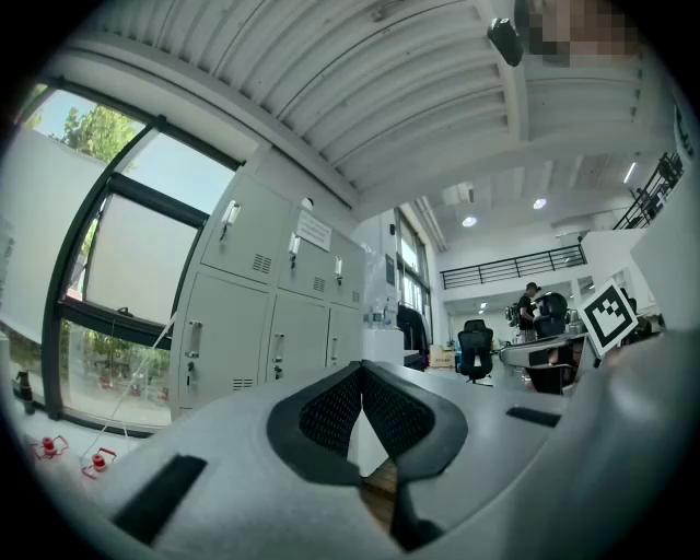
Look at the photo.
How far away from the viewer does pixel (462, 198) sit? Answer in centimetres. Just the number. 437
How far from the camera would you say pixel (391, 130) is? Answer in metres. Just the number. 1.16
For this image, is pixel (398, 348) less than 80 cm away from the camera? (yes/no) no
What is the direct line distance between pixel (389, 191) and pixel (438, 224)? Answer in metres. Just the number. 4.84
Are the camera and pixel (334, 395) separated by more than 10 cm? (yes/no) no
